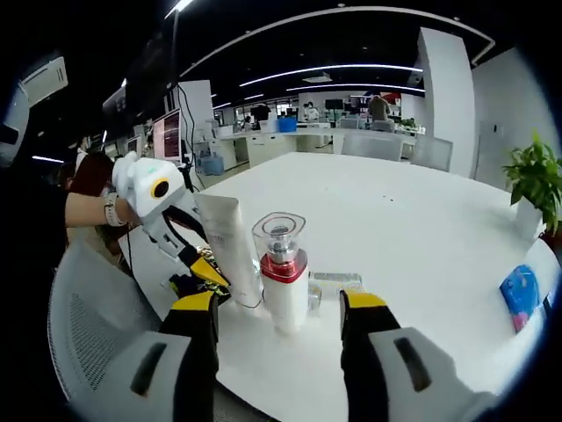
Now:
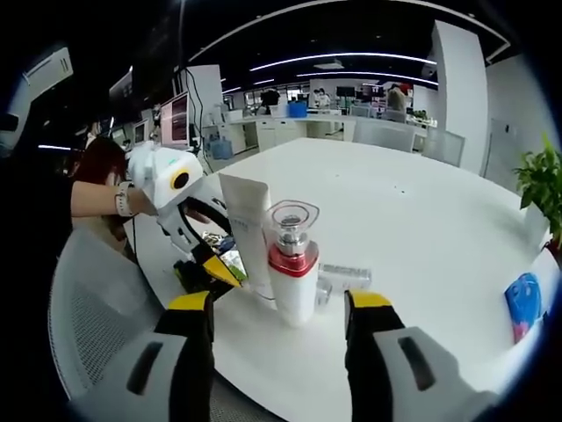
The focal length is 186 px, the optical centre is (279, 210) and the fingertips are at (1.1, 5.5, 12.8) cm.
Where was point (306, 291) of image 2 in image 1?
[297, 296]
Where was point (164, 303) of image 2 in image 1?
[161, 315]
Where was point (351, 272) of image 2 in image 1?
[342, 277]
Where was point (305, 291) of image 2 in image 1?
[296, 296]
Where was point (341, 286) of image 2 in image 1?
[333, 289]
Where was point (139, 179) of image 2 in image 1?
[122, 189]
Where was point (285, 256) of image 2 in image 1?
[276, 264]
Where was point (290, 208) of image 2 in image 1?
[278, 220]
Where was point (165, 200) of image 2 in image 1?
[148, 208]
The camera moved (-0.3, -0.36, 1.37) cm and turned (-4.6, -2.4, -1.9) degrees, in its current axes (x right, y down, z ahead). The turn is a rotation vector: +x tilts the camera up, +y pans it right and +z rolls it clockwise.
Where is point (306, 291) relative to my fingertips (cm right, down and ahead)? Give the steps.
In image 1: (297, 296)
Lens distortion: too large to triangulate
Depth ≈ 15.9 cm
Right of the camera ≈ 2.5 cm
Down from the camera ≈ 7.4 cm
Offset = (right, down, depth) − fingertips = (2.5, 7.4, 15.9) − (1.1, 5.5, 12.8) = (1.4, 1.9, 3.1) cm
Would the fingertips close on that exact spot? no
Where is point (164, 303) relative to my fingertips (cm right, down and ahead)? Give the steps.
In image 1: (161, 315)
Lens distortion: too large to triangulate
Depth ≈ 23.7 cm
Right of the camera ≈ -19.1 cm
Down from the camera ≈ 15.5 cm
Offset = (right, down, depth) − fingertips = (-19.1, 15.5, 23.7) − (1.1, 5.5, 12.8) = (-20.2, 10.0, 10.9) cm
Would the fingertips close on that exact spot? no
